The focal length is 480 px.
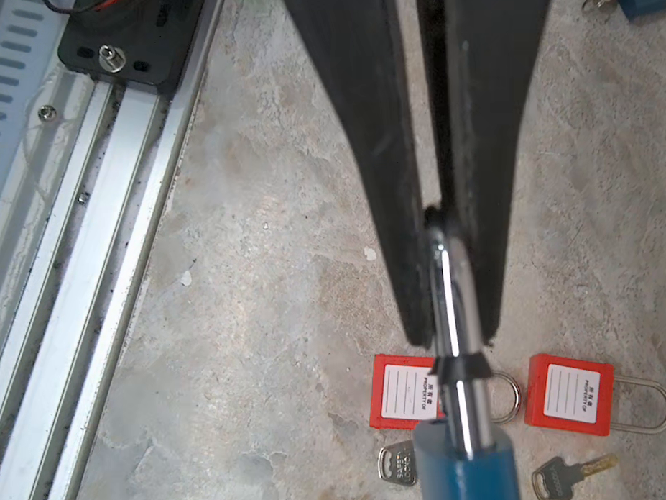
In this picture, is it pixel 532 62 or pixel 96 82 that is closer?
pixel 532 62

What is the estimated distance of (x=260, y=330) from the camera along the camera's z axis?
12.06 inches

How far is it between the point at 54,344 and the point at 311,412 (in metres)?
0.154

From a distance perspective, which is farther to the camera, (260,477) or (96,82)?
(96,82)

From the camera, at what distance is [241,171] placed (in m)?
0.337

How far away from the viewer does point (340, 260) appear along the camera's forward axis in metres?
0.310

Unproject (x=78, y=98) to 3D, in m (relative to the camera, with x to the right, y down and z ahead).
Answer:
(-0.150, -0.084, 0.359)

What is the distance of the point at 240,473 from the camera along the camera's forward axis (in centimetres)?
28.6

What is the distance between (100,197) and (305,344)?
15.3 centimetres

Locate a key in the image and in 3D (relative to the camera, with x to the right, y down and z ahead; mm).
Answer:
(562, 477), at (133, 125, 251)

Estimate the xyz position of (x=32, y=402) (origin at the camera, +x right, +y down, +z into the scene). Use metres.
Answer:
(-0.165, 0.084, 0.315)

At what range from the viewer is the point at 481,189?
70mm

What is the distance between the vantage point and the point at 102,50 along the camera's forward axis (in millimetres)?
350

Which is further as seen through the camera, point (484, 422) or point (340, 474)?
point (340, 474)

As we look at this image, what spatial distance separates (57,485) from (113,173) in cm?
17.3

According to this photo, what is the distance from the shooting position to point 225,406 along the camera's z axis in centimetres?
29.8

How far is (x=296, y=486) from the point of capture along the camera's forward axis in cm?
27.8

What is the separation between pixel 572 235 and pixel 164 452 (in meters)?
0.274
